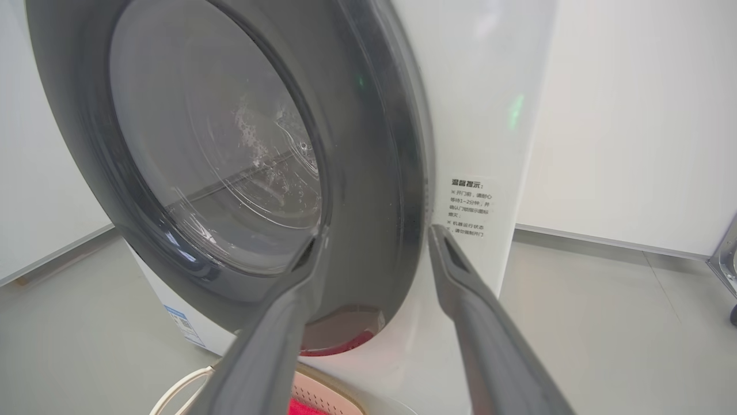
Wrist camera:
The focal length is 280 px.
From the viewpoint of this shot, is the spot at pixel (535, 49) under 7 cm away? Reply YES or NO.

NO.

